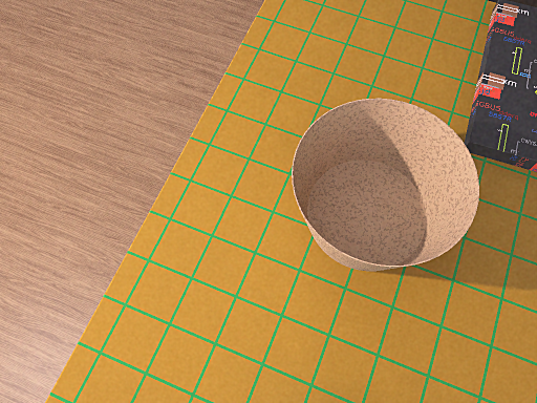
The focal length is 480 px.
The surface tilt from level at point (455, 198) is 77 deg.
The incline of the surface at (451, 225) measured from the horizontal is 77 deg.
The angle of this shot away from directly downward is 23 deg.
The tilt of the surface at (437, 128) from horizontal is 77 deg.
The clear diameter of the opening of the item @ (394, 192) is 16.8 cm.
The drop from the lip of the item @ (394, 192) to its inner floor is 8.9 cm.
